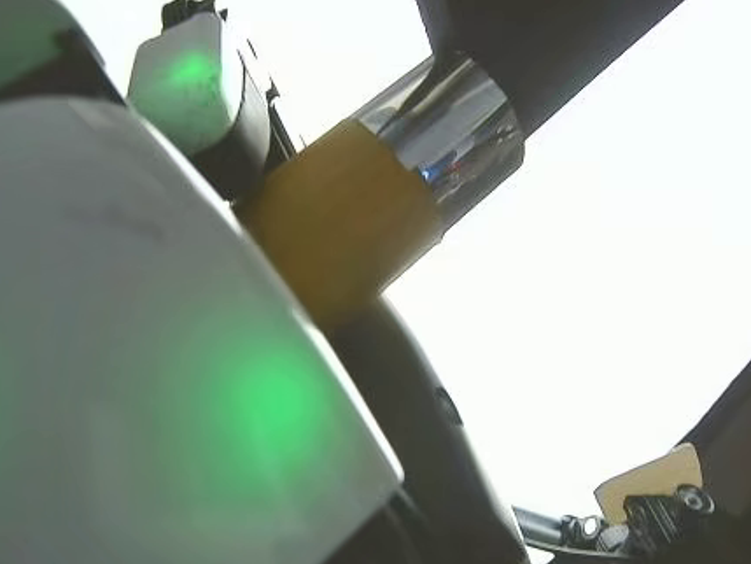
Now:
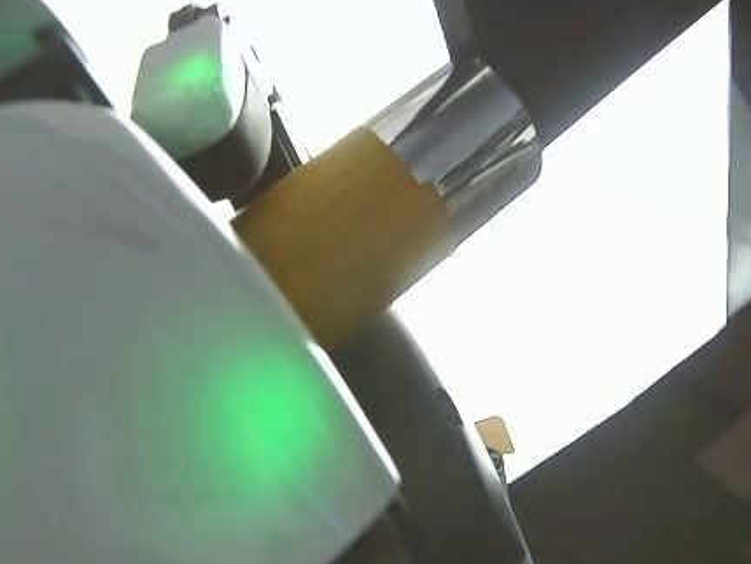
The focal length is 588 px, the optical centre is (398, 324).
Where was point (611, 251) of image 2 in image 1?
[698, 265]
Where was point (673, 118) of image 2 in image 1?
out of view
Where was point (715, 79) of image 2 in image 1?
out of view
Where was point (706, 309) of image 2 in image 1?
out of view
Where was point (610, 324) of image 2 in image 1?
[689, 342]
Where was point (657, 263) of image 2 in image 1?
[730, 275]
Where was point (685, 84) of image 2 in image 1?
out of view
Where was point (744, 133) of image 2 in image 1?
out of view
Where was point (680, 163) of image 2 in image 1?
out of view
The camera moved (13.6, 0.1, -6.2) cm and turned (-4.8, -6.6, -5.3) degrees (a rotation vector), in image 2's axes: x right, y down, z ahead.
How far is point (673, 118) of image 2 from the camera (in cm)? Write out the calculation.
Match in image 1: out of view, so can't triangulate
Depth by eye ≈ 49.0 cm
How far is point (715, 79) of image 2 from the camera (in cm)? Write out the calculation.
Match in image 1: out of view, so can't triangulate
Depth by eye ≈ 48.7 cm
